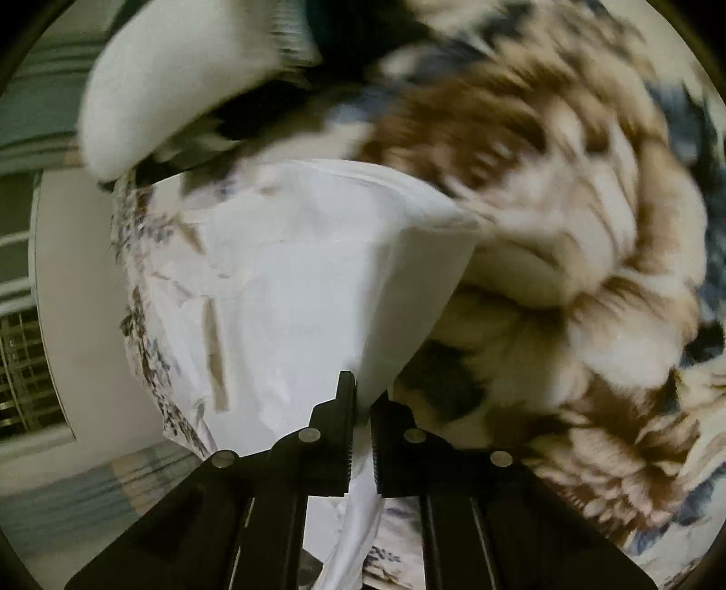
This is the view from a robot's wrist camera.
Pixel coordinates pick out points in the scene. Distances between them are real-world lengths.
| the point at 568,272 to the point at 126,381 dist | 56.2 inches. |
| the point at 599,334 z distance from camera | 3.6 inches. |
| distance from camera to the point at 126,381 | 35.4 inches. |
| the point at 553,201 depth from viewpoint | 3.7 inches. |
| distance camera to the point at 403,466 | 2.8 inches. |
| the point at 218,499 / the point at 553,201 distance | 6.3 inches. |
